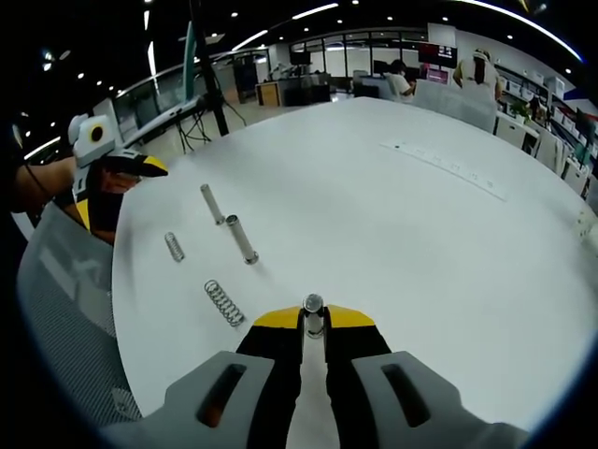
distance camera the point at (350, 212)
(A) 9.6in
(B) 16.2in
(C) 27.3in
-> A
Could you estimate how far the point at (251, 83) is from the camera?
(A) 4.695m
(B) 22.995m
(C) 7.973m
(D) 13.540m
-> A
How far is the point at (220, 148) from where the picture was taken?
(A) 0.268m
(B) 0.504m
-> B
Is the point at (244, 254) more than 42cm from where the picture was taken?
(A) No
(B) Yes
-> A
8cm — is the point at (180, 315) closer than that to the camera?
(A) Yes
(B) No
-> B
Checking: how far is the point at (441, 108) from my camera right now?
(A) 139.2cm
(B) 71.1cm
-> B
